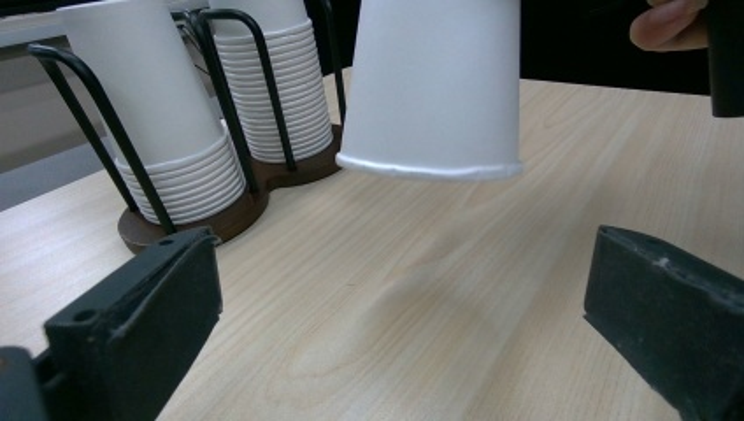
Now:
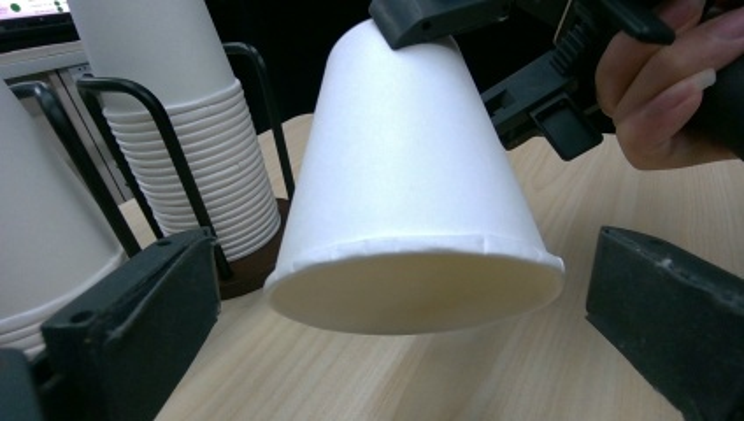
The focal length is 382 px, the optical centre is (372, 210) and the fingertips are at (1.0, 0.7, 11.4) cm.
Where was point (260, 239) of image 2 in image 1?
[318, 146]
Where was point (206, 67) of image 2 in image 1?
[289, 5]
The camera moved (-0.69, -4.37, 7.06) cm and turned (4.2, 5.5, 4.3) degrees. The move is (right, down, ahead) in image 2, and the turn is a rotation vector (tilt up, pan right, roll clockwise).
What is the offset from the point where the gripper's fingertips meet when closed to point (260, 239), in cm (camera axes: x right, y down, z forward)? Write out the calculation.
Match in image 1: (318, 146)
Lens distortion: small
Without the rotation = (318, 146) rotated by (-4.2, -5.5, -4.3) degrees = (277, 179)
Shift in y = 179 - 239 = -60 px
Pixels from centre = 179 - 210 = -31 px
Depth = (focal length * move down - pixels from centre * move ahead) / shift = (382 * (-4.37) - (-31) * 7.06) / (-60) = (-1669.34 - (-218.86)) / (-60) = -1450.48 / (-60) = 24.2 cm
Right of the camera = (x - centre x) * depth / focal length = (260 - 372) * 24.2 / 382 = -7.1 cm
Down from the camera = (y - centre y) * depth / focal length = (239 - 210) * 24.2 / 382 = 1.8 cm
Offset = (right, down, depth) - fingertips = (-7.1, 1.8, 24.2) - (1.0, 0.7, 11.4) = (-8.1, 1.1, 12.8) cm
Between the fingers? no
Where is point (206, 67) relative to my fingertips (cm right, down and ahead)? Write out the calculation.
Match in image 1: (289, 5)
Lens distortion: small
Without the rotation = (289, 5) rotated by (-4.2, -5.5, -4.3) degrees = (239, 43)
Shift in x = 239 - 206 = 33 px
Pixels from centre = 239 - 372 = -133 px
Depth = (focal length * move right - pixels from centre * move ahead) / shift = (382 * (-0.69) - (-133) * 7.06) / 33 = (-263.58 - (-938.98)) / 33 = 675.4 / 33 = 20.5 cm
Right of the camera ≈ -9.0 cm
Down from the camera ≈ -7.8 cm
Offset = (right, down, depth) - fingertips = (-9.0, -7.8, 20.5) - (1.0, 0.7, 11.4) = (-10.0, -8.5, 9.1) cm
Between the fingers? no
